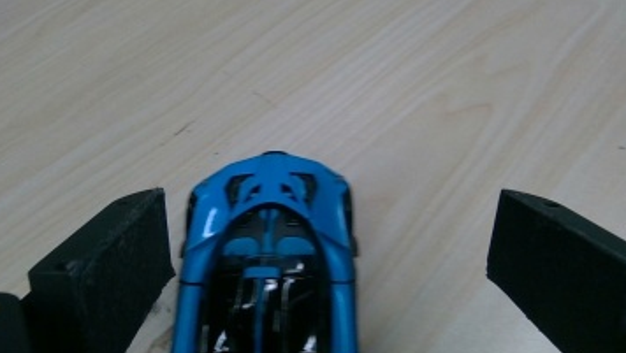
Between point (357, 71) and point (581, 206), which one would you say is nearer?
point (581, 206)

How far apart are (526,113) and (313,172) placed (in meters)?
0.12

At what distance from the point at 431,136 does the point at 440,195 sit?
3.4 centimetres

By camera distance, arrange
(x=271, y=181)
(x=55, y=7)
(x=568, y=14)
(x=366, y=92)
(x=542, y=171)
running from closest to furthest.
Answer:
1. (x=271, y=181)
2. (x=542, y=171)
3. (x=366, y=92)
4. (x=568, y=14)
5. (x=55, y=7)

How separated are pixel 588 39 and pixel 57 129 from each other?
30.8 cm

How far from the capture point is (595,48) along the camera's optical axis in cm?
22.4

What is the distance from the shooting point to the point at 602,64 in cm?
21.7

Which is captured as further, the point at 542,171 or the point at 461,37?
the point at 461,37

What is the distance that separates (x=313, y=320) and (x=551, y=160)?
14.0 cm

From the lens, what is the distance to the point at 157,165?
19.2cm

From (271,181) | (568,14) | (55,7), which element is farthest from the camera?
(55,7)

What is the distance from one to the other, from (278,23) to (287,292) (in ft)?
0.60

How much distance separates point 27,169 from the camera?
7.63 inches

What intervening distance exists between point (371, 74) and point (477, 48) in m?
0.07

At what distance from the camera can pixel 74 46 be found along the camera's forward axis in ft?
0.80

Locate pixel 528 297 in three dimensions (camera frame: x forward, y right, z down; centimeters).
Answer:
(8.5, 4.7, 2.7)

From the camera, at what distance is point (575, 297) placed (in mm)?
73

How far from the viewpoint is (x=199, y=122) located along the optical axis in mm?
206

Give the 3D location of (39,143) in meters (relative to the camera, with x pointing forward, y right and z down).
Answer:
(0.203, -0.151, -0.018)

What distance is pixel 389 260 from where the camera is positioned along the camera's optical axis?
0.16 m

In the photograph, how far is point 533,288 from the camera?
83mm

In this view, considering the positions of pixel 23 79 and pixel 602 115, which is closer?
pixel 602 115

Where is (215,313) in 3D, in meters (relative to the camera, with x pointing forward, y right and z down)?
(0.124, -0.032, 0.045)
